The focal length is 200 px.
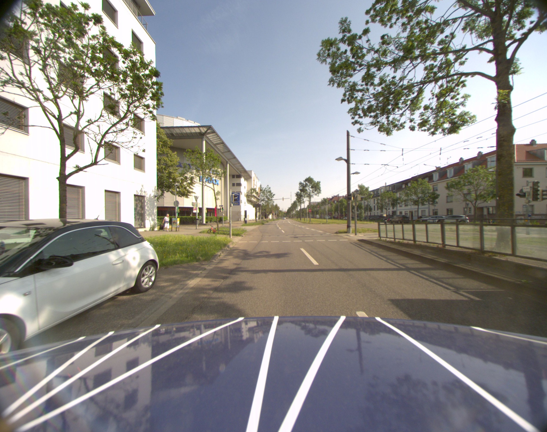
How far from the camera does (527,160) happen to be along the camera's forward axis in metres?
31.6

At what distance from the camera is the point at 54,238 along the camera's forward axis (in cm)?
271

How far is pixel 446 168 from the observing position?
49.2 meters

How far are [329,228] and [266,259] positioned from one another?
17392mm

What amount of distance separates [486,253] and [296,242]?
8.53 meters

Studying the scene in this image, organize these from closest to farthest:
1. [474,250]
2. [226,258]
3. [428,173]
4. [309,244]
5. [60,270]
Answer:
[60,270] < [474,250] < [226,258] < [309,244] < [428,173]

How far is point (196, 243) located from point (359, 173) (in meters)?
13.3

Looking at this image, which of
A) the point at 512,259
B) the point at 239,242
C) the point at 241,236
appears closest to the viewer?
the point at 512,259

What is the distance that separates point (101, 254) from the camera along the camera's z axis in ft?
10.4

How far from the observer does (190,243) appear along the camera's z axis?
1005 centimetres

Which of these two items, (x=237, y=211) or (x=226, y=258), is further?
(x=237, y=211)

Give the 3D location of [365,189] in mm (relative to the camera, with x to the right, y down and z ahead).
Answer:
(19509, -5633, 41638)

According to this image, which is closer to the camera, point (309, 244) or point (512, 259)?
point (512, 259)

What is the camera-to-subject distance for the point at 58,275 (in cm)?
235

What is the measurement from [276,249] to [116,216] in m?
13.4

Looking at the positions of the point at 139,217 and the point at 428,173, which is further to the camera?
the point at 428,173

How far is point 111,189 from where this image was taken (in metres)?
14.6

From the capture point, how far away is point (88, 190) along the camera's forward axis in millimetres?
12910

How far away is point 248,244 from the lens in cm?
1204

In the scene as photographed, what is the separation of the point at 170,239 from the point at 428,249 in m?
12.0

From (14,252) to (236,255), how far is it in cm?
659

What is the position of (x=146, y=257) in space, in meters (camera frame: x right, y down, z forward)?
(-2.64, 0.85, 4.14)

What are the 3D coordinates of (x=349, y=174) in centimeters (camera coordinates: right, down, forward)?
(625, -335, 1604)
